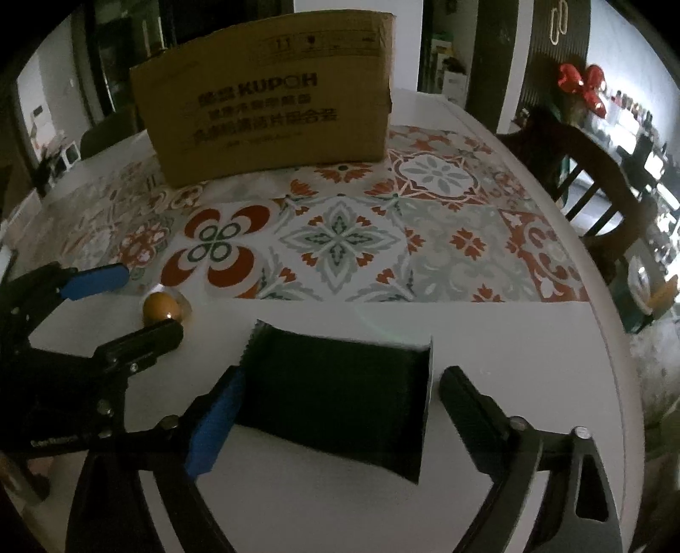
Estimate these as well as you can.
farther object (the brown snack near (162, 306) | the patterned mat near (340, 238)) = the patterned mat
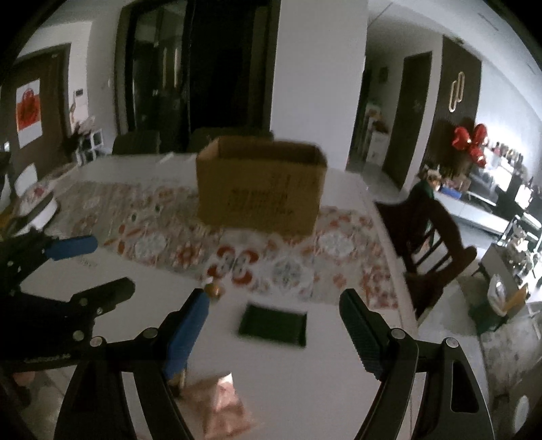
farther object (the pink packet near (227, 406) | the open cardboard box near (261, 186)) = the open cardboard box
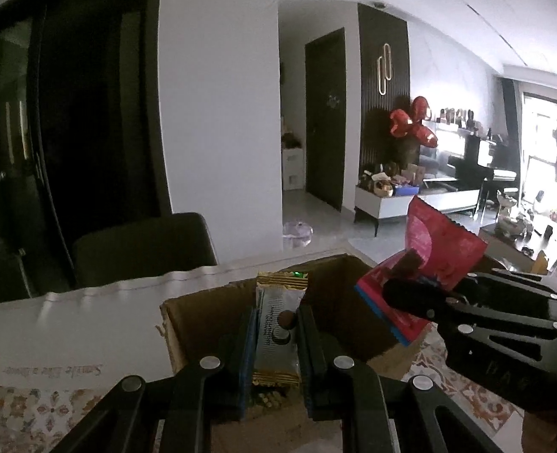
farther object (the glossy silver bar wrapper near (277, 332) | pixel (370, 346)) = pixel (370, 346)
